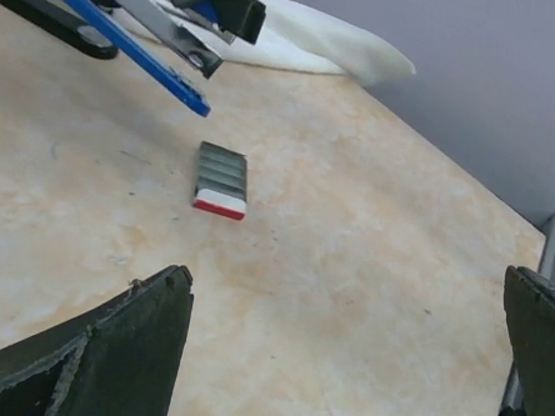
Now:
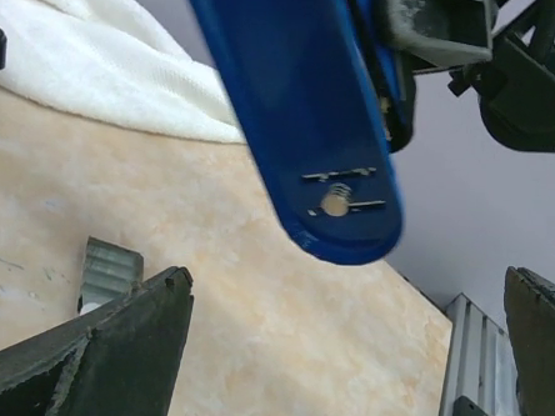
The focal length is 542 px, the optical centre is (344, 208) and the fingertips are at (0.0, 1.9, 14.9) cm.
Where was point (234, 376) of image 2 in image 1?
[328, 257]
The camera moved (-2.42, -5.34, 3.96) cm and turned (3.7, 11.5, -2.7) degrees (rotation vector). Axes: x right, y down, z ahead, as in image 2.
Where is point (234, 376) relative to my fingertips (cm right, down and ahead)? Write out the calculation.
Same point in image 1: (328, 257)
Lens distortion: small
With the camera's turn undone = (328, 257) rotated by (-3.7, -11.5, 2.7) degrees = (213, 291)
Shift in y = 291 - 376 = -85 px
Pixels from centre = 291 - 208 = 83 px
Depth = (focal length * move down - pixels from centre * move ahead) / shift = (542 * (-5.34) - 83 * 3.96) / (-85) = (-2894.28 - 328.68) / (-85) = -3222.96 / (-85) = 37.9 cm
Right of the camera = (x - centre x) * depth / focal length = (234 - 344) * 37.9 / 542 = -7.7 cm
Down from the camera = (y - centre y) * depth / focal length = (376 - 208) * 37.9 / 542 = 11.7 cm
Offset = (right, down, depth) - fingertips = (-7.7, 11.7, 37.9) - (0.0, 1.9, 14.9) = (-7.7, 9.8, 23.0) cm
If I closed now, would that point be between the fingertips? no
